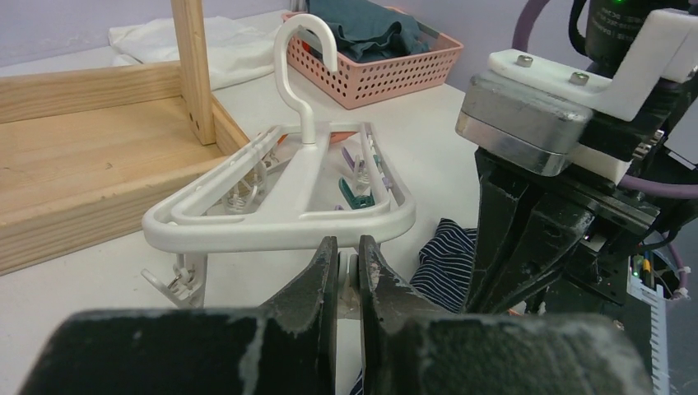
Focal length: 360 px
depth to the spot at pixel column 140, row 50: 543 mm
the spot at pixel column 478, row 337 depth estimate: 33 mm
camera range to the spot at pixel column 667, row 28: 101 mm
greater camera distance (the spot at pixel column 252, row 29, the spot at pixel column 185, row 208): the spot at pixel column 252, row 29
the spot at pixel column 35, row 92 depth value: 414 mm
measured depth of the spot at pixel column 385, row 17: 654 mm
